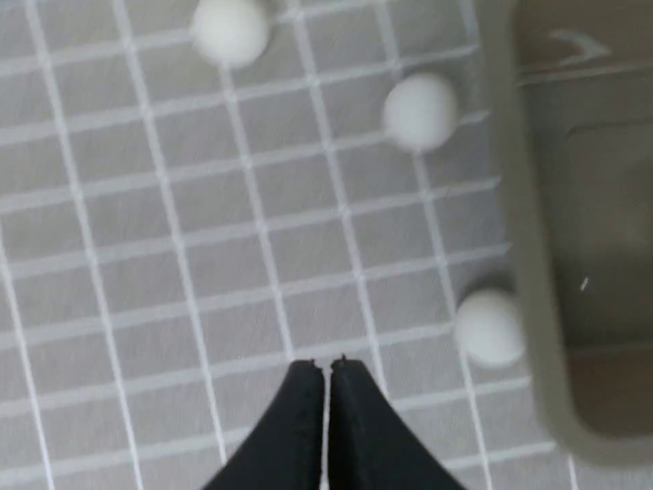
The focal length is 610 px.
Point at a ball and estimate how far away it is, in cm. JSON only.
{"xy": [422, 109], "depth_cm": 31.1}
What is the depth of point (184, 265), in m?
0.340
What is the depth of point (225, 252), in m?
0.341
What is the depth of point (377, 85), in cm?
34.4
